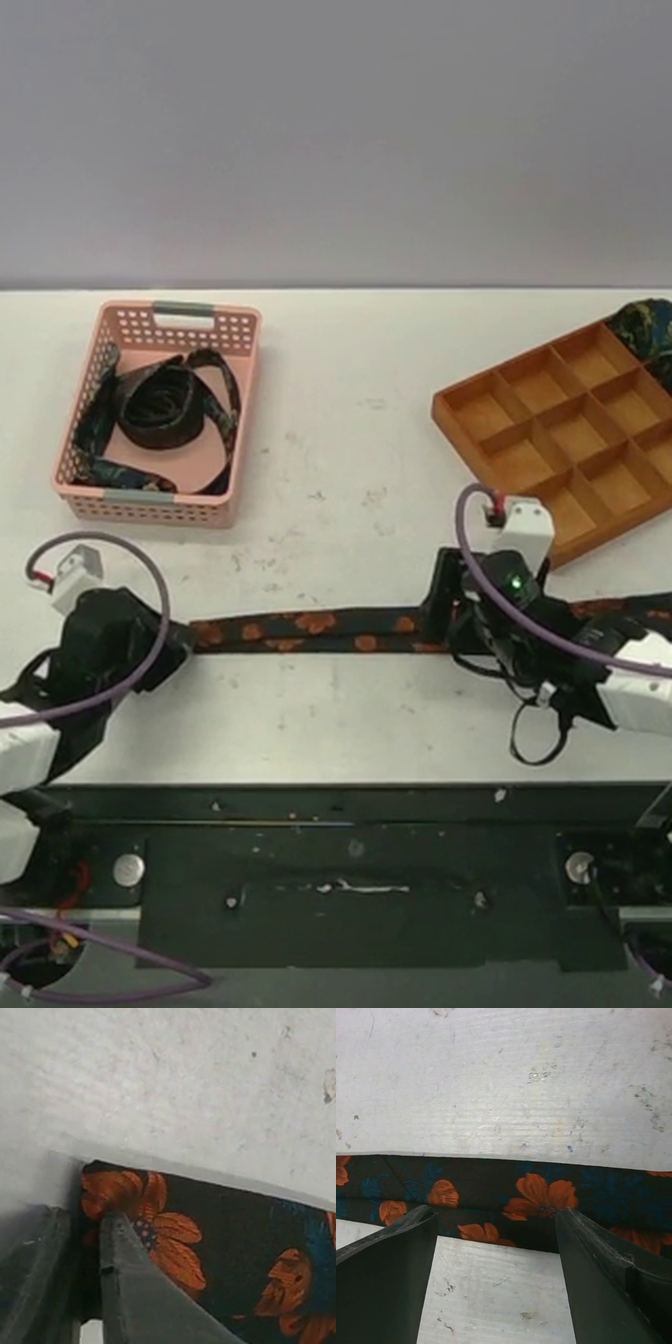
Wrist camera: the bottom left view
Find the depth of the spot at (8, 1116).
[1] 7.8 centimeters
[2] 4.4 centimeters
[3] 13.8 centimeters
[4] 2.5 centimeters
[3]
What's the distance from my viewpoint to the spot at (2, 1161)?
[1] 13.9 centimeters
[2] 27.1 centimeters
[1]
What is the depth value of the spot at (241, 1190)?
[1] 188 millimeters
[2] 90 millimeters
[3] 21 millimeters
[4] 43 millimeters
[1]
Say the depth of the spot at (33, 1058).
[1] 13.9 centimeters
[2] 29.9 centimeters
[1]
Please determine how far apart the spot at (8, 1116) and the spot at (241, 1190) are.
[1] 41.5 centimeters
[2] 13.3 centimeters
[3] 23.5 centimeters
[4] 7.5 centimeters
[4]
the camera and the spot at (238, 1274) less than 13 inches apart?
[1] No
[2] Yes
[2]
